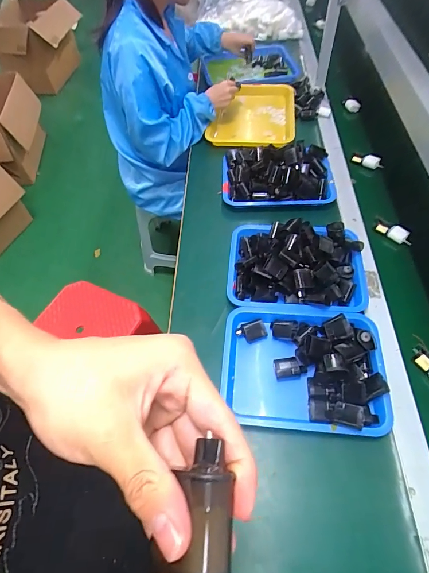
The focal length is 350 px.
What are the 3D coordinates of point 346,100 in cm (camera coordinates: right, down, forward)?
(43.9, -61.9, 114.9)

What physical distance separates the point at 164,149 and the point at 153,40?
0.867 ft

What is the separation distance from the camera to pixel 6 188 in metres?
1.763

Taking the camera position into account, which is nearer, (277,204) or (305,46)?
(277,204)

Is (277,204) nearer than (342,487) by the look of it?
No

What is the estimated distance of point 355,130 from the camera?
1150 millimetres

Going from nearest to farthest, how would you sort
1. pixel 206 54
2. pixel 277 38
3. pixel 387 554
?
pixel 387 554 → pixel 206 54 → pixel 277 38

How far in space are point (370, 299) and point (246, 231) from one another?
31.1 centimetres

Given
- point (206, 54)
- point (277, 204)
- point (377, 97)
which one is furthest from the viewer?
point (206, 54)

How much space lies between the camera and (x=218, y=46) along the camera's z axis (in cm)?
125.8

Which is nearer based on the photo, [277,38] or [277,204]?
[277,204]

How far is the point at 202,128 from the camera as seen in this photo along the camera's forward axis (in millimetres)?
1033

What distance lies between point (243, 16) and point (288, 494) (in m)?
1.734

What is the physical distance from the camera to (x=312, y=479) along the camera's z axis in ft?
1.771

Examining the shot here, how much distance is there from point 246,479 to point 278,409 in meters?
0.485

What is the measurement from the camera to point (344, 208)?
113.3 centimetres

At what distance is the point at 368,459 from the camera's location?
54.9 cm

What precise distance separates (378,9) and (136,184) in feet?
2.937

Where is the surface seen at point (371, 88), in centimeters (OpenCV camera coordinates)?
(49.9, -62.7, 109.6)

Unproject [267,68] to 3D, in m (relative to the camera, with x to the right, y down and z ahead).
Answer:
(0.200, -0.821, 1.304)

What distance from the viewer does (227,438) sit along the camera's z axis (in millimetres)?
165

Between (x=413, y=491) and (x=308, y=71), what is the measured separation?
131.1 centimetres

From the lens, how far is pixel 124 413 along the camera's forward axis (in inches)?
6.20
